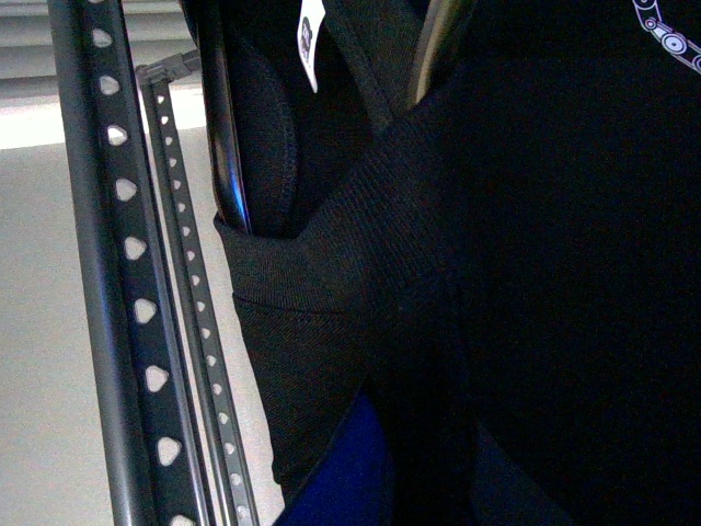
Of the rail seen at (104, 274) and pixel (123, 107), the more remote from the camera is pixel (123, 107).
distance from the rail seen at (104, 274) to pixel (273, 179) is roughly 0.234m
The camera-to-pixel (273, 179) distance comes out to 0.145m.
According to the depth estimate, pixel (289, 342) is 0.111m from the camera.
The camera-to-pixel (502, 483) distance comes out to 0.061m.
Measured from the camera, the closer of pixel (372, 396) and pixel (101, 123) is pixel (372, 396).
